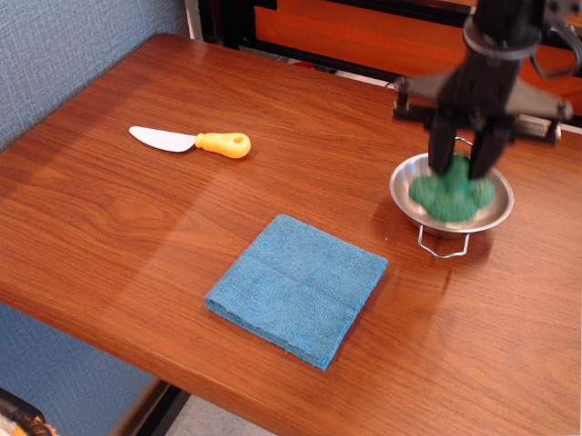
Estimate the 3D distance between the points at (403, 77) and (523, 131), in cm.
7.9
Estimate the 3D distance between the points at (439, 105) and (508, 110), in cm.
4.0
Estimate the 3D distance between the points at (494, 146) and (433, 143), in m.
0.037
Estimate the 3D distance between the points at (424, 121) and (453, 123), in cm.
1.9
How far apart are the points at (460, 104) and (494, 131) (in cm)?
2.9
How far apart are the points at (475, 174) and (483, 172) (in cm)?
0.6
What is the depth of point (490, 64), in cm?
29.8
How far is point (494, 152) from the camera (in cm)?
34.2
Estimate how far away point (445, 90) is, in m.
0.332
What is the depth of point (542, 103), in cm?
32.3
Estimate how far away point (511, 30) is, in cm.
27.5
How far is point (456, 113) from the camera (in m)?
0.345
